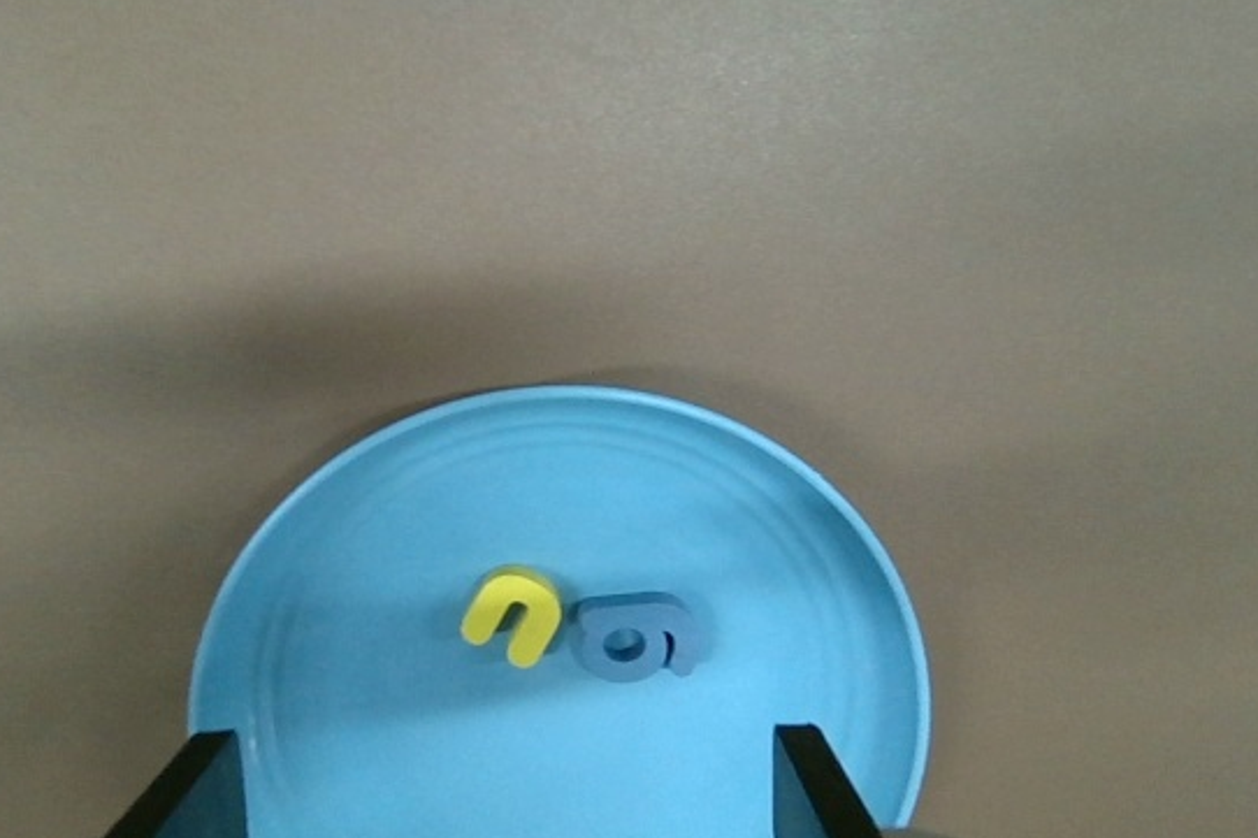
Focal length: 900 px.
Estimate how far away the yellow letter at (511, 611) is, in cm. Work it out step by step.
Physical span ≈ 2.4 cm
Edge pixels: (476, 594), (553, 632)
Span in pixels = sqrt((553 - 476)^2 + (632 - 594)^2) = 86 px
Depth = focal length * physical span / span in pixels = 900 * 2.4 / 86 = 25.1 cm
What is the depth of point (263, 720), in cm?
24.6
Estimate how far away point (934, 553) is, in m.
0.254
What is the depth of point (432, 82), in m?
0.223
